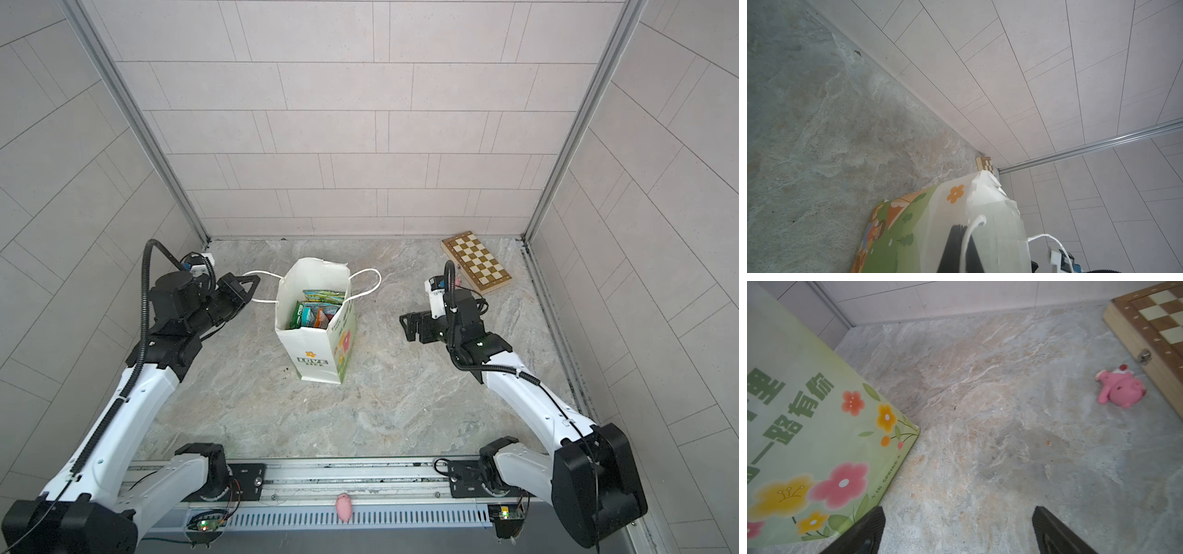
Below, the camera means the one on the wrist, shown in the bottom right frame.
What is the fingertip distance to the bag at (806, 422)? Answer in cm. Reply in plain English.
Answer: The bag at (806, 422) sits 17.4 cm from the gripper's fingertips.
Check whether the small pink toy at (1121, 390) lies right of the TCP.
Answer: yes
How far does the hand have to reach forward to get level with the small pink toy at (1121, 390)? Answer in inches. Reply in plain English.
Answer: In the pointing direction, the distance still to close between the jaws and the small pink toy at (1121, 390) is 5.8 in.
